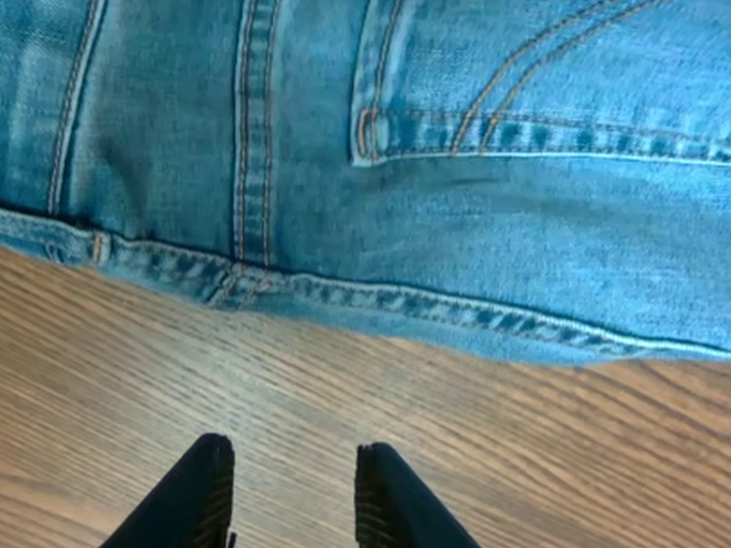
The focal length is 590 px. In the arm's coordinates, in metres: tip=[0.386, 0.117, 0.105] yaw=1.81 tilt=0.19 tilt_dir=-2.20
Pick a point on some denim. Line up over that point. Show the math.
Denim: at (494, 146)
Spot straight below the gripper: (334, 263)
Gap right in the image ≈ 0.049 m
Gap up in the image ≈ 0.040 m
Image right, in the arm's axes = (cos(yaw), sin(yaw)) = (cos(1.81), sin(1.81)) = (-0.237, 0.972)
Image up, in the arm's axes = (-sin(yaw), cos(yaw)) = (-0.972, -0.237)
Move = gap right · image right + gap up · image up = 0.049 · (-0.237, 0.972) + 0.040 · (-0.972, -0.237) = (-0.050, 0.038) m
New position = tip + move = (0.386, 0.117) + (-0.050, 0.038) = (0.336, 0.155) m
Distance to move = √((-0.050)² + 0.038²) = 0.063 m
Already lined up (within 0.02 m)? 0.063 ≥ 0.02, so no
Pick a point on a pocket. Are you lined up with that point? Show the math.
Pocket: at (557, 44)
Spot straight below the gripper: (334, 263)
Gap right in the image ≈ 0.063 m
Gap up in the image ≈ 0.070 m
Image right, in the arm's axes = (cos(yaw), sin(yaw)) = (cos(1.81), sin(1.81)) = (-0.237, 0.972)
Image up, in the arm's axes = (-sin(yaw), cos(yaw)) = (-0.972, -0.237)
Move = gap right · image right + gap up · image up = 0.063 · (-0.237, 0.972) + 0.070 · (-0.972, -0.237) = (-0.083, 0.045) m
New position = tip + move = (0.386, 0.117) + (-0.083, 0.045) = (0.303, 0.162) m
Distance to move = √((-0.083)² + 0.045²) = 0.094 m
Lined up (within 0.02 m)? 0.094 ≥ 0.02, so no
